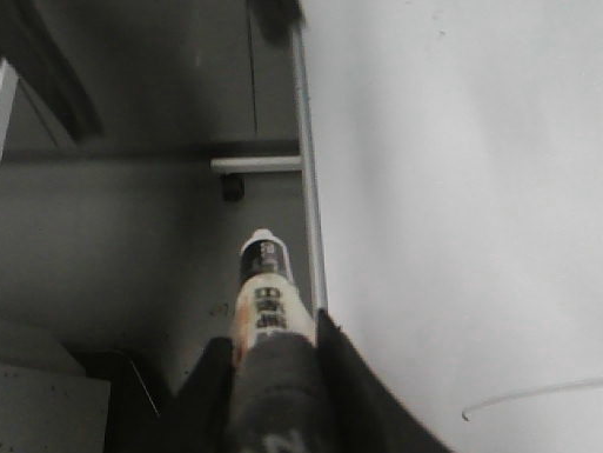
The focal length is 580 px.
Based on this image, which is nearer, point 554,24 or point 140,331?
point 554,24

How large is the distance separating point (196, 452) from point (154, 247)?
1165 millimetres

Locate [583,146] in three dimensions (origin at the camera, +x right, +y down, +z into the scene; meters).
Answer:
(0.140, -0.040, 0.298)

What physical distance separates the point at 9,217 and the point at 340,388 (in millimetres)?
1286

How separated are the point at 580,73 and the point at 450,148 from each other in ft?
0.28

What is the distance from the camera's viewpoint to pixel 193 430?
0.260 ft

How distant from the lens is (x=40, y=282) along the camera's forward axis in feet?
3.77

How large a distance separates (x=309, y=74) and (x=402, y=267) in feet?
0.79

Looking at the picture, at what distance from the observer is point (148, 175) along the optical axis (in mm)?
1276

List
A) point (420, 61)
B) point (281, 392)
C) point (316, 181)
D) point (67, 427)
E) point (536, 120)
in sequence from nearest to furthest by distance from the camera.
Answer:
1. point (281, 392)
2. point (536, 120)
3. point (420, 61)
4. point (316, 181)
5. point (67, 427)

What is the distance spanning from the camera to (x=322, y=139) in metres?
0.51

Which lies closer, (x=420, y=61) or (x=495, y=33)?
(x=495, y=33)

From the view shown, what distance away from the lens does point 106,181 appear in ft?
4.14

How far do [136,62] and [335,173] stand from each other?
25.00 inches

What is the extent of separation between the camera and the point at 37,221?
1.21m

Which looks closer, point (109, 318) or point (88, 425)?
point (88, 425)

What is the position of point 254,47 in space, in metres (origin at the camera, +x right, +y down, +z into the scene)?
(-0.078, -0.294, 0.949)

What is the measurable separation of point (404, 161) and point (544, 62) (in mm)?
111

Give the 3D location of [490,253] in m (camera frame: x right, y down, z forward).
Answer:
(0.105, 0.015, 0.331)

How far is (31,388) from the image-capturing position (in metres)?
0.68

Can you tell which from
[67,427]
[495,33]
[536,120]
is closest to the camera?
[536,120]

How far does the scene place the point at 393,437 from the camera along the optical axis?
0.08 metres

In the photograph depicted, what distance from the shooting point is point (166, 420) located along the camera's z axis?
8.2 centimetres
